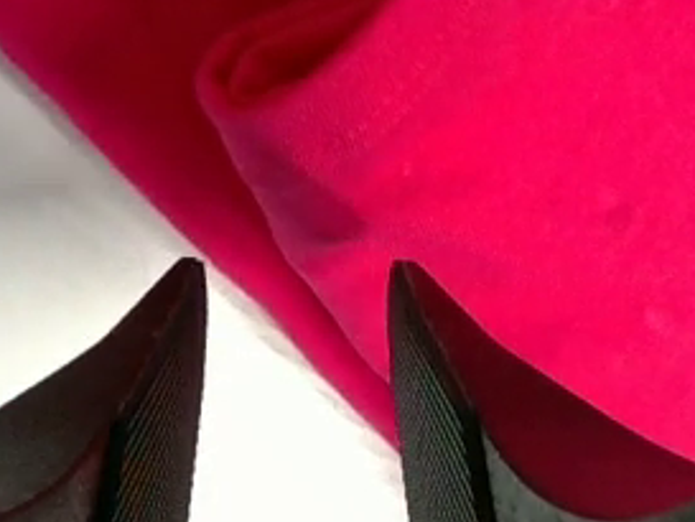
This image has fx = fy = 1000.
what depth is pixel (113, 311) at 18.0 centimeters.
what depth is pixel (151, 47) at 15.1 centimeters.
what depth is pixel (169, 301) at 12.3 centimeters.
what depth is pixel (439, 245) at 16.7 centimeters.
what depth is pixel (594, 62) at 16.9 centimeters.
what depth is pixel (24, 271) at 16.6 centimeters.
